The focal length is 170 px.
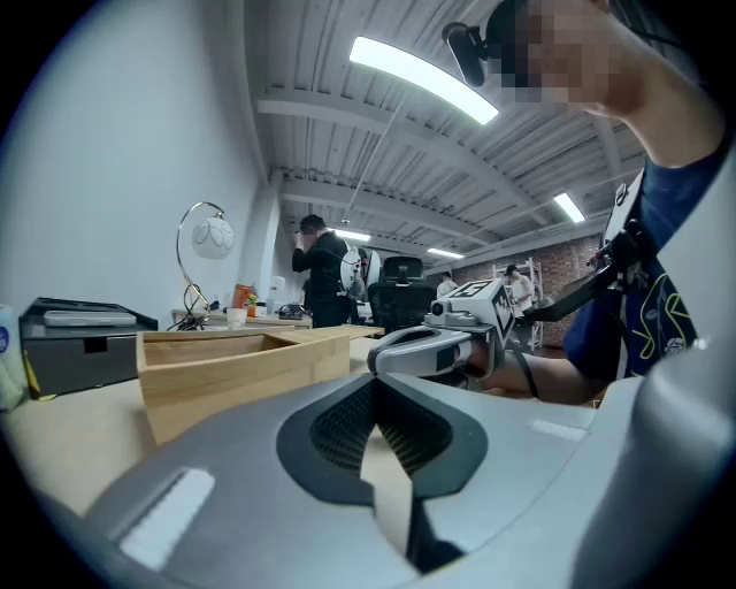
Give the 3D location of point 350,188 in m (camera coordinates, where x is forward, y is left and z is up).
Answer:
(2.763, 0.332, 1.855)

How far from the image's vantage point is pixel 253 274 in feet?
6.715

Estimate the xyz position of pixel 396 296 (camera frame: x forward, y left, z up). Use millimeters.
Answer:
(1232, -193, -18)

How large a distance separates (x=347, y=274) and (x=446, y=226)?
3065mm

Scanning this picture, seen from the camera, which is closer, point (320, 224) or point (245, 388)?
point (245, 388)

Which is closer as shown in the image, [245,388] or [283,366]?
[245,388]

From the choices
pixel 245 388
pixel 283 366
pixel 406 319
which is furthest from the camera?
pixel 406 319

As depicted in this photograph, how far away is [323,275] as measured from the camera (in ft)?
4.133

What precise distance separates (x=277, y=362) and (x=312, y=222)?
1.313 metres

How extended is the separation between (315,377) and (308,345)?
57 mm

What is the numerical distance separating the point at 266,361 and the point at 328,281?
113.1 cm

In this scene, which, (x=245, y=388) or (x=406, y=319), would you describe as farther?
(x=406, y=319)

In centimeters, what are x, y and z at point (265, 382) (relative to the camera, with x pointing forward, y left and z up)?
(15.5, 10.9, -9.4)

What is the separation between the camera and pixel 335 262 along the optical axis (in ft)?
4.093

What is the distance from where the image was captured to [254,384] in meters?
0.143

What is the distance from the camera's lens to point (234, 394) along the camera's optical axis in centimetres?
12.1

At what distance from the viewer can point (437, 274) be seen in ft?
16.724

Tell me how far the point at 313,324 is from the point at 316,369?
3.797 feet

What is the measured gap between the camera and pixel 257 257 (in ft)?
6.837

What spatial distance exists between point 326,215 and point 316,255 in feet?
9.321

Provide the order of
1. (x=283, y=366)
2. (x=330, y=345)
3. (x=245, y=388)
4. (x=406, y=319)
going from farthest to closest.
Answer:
(x=406, y=319)
(x=330, y=345)
(x=283, y=366)
(x=245, y=388)

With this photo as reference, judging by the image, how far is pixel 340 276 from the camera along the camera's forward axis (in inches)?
49.42

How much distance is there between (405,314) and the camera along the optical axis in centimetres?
123.3
